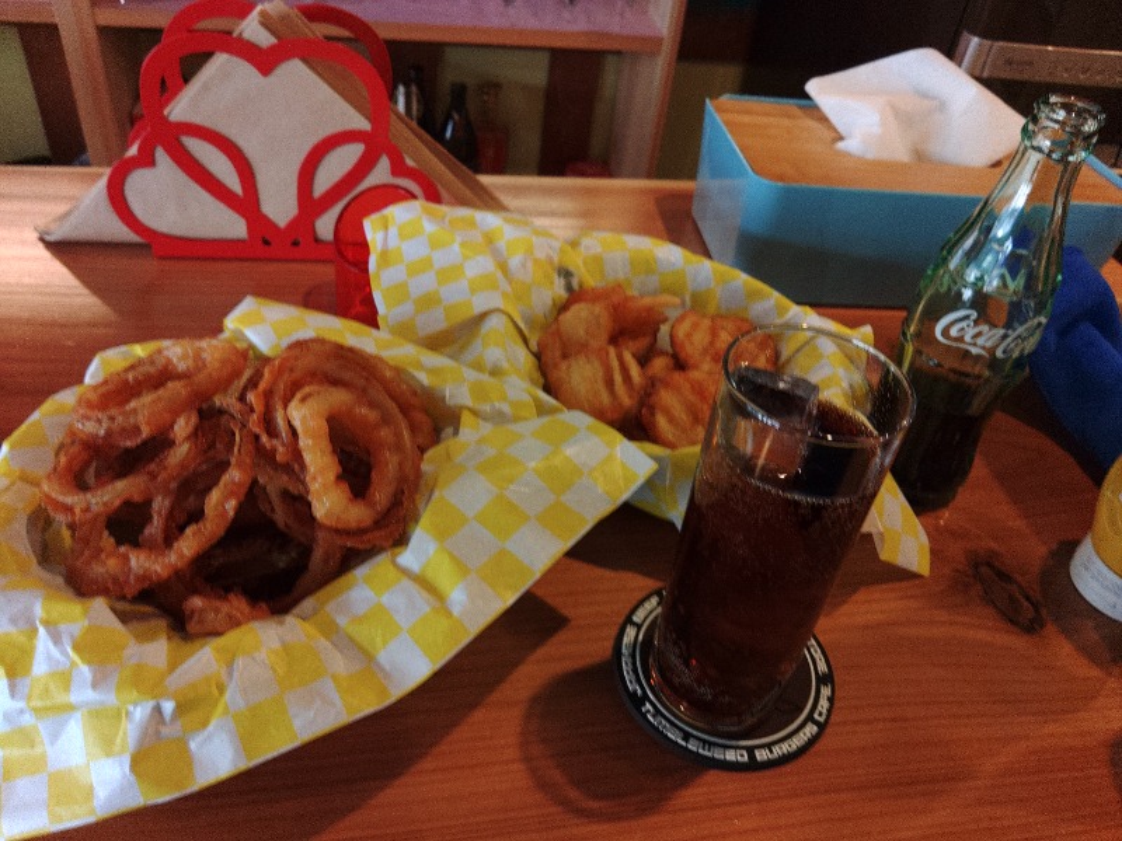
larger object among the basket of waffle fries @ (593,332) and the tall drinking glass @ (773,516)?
basket of waffle fries
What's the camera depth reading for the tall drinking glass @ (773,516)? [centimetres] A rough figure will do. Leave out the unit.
36
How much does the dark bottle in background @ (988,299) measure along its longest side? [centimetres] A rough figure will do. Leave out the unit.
18
